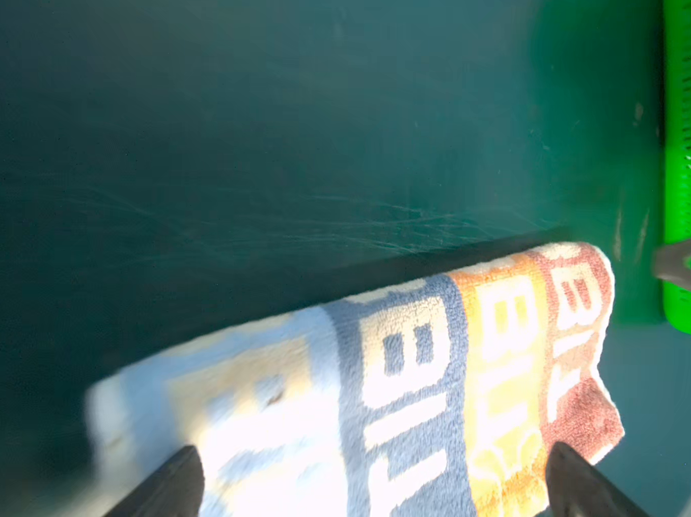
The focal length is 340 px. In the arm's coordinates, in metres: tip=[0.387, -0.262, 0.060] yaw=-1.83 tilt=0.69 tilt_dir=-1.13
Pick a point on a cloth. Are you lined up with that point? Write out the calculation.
Cloth: pixel (399, 379)
Going straight down, the gripper lands at: (330, 397)
Gap right in the picture ≈ 0.029 m
Gap up in the picture ≈ -0.001 m
Picture right, in the arm's axes = (cos(yaw), sin(yaw)) = (cos(-1.83), sin(-1.83)) = (-0.256, -0.967)
Picture up, in the arm's axes = (-sin(yaw), cos(yaw)) = (0.967, -0.256)
Move = gap right × picture right + gap up × picture up = 0.029 × (-0.256, -0.967) + (-0.001) × (0.967, -0.256) = (-0.008, -0.028) m
Target = tip + move = (0.387, -0.262) + (-0.008, -0.028) = (0.379, -0.290) m
Length of the move = √((-0.008)² + (-0.028)²) = 0.029 m
Lined up (within 0.02 m)? 0.029 ≥ 0.02, so no
